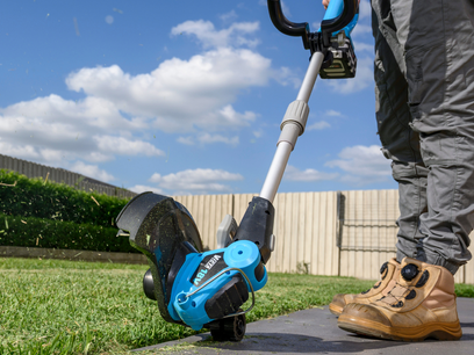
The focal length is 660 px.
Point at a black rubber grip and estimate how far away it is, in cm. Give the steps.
Pixel: (285, 21)
Opposite edges: (266, 0), (302, 35)
Size in the image = sqrt((302 - 266)**2 + (35 - 0)**2) = 50 px
Physical size ~ 12.5 cm
Distance from the camera = focal length * physical size / size in the image = 660 * 12.5 / 50 = 165.0 cm
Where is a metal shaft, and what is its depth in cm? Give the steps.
Pixel: (287, 145)
Opposite edges: (266, 198), (320, 51)
Size in the image = sqrt((320 - 266)**2 + (198 - 51)**2) = 157 px
Physical size ~ 34.0 cm
Distance from the camera = focal length * physical size / size in the image = 660 * 34.0 / 157 = 142.9 cm
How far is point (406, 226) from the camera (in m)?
1.80
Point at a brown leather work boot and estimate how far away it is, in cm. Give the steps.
Pixel: (409, 306)
Opposite edges: (339, 325), (454, 295)
Size in the image = sqrt((454 - 339)**2 + (325 - 295)**2) = 119 px
Physical size ~ 26.6 cm
Distance from the camera = focal length * physical size / size in the image = 660 * 26.6 / 119 = 147.5 cm
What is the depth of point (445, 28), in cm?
151.1
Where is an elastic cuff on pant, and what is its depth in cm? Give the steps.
Pixel: (438, 262)
Opposite edges: (417, 254), (458, 268)
Size in the image = sqrt((458 - 417)**2 + (268 - 254)**2) = 43 px
Physical size ~ 9.9 cm
Distance from the camera = focal length * physical size / size in the image = 660 * 9.9 / 43 = 152.0 cm
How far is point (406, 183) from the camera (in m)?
1.83
